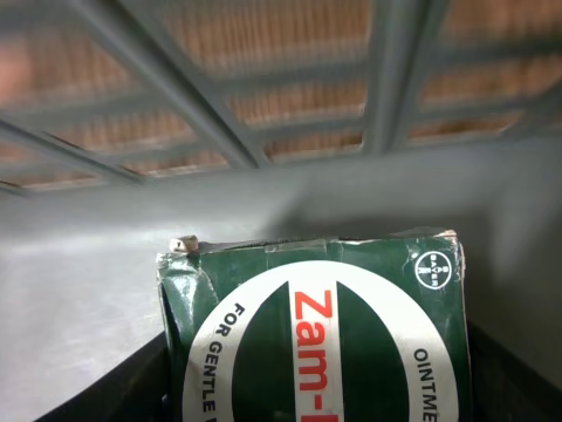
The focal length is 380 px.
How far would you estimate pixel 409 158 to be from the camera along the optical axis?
108 mm

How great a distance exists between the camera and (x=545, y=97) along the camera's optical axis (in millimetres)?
76

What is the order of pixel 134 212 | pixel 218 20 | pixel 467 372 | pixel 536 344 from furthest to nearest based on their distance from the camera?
pixel 134 212 → pixel 536 344 → pixel 467 372 → pixel 218 20

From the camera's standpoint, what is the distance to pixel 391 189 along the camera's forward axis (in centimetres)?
11.0

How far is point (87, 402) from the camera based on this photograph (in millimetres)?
65

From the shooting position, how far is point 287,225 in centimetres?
11.8

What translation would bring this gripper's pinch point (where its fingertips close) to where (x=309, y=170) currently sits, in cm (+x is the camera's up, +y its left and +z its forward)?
(4.6, -0.1, 1.7)

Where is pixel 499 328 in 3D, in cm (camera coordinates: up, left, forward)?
(-3.4, -6.3, 10.3)

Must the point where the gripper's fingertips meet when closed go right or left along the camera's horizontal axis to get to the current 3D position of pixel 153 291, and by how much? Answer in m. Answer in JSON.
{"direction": "left", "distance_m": 0.048}

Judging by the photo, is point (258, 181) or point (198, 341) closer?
point (198, 341)

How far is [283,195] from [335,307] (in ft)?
0.172

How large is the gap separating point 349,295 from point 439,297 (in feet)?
0.053

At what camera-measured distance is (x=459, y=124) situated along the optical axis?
3.45 inches

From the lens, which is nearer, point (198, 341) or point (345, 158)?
point (198, 341)

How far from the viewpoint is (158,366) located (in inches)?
3.15

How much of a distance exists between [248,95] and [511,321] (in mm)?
95

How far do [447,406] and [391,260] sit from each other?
0.028m

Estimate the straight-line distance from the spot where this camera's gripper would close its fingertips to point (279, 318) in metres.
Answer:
0.030

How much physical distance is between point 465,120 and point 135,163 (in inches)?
3.15

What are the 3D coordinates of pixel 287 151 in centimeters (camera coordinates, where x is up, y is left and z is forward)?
(1.5, -0.2, 9.7)

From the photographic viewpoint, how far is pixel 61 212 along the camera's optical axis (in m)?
0.129

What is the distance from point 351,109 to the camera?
75 mm

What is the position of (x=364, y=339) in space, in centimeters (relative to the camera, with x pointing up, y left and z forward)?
(-2.3, -1.5, 6.7)

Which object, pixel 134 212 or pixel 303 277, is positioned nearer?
pixel 303 277

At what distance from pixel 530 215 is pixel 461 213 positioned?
1.9 centimetres

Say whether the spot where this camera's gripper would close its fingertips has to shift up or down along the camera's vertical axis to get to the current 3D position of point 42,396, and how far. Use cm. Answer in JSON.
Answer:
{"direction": "down", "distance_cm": 2.7}

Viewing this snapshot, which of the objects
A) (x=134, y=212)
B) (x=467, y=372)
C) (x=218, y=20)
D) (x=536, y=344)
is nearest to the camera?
(x=218, y=20)
